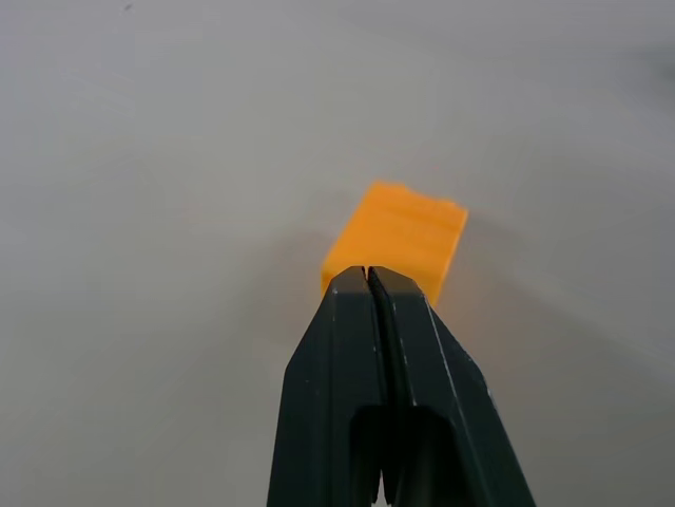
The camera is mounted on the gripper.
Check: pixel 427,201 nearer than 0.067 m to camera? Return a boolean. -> False
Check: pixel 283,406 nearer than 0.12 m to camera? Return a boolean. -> True
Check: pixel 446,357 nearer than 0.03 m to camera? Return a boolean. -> False
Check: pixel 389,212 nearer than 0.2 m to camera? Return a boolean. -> True
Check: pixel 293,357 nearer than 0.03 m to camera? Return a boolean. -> False
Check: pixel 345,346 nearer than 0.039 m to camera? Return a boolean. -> False
